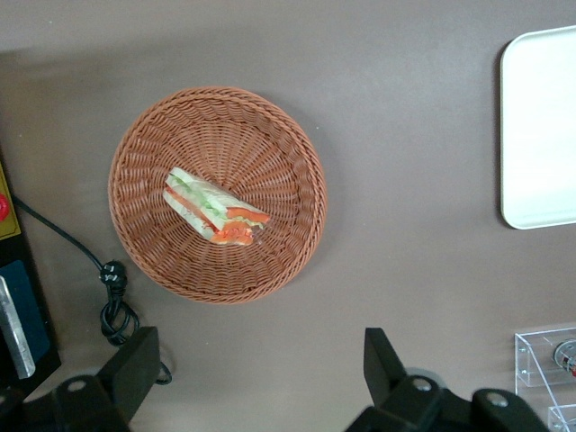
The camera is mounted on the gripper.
What's the distance from my viewpoint to the sandwich seen at <216, 214>? Answer in a sentence.
The depth of the sandwich seen at <216, 214> is 15.8 in.
What's the distance to the cream tray seen at <544, 126> from the camera position? Answer in a sentence.
In camera coordinates, the cream tray seen at <544, 126> has a depth of 19.0 in.
I'd like the distance from the camera to the round reddish-brown basket seen at <144, 135>. Answer in a sentence.
The round reddish-brown basket seen at <144, 135> is at a depth of 18.0 in.
depth of the spot at pixel <72, 240>
Answer in a sentence.
Measured from the camera, the spot at pixel <72, 240> is 21.0 in away.
